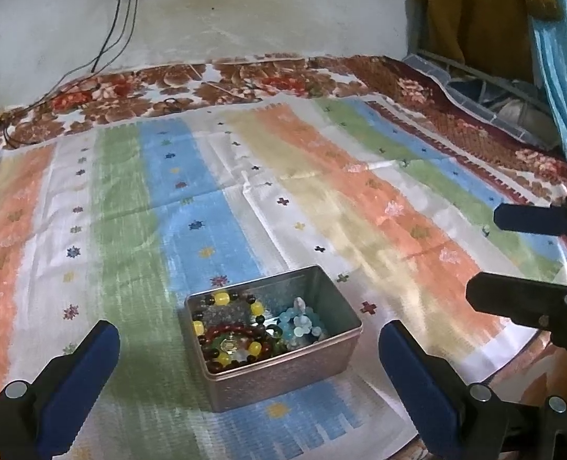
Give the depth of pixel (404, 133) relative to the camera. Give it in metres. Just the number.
0.838
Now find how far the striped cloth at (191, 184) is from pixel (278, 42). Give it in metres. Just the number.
0.826
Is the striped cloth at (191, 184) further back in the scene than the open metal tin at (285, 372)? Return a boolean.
true
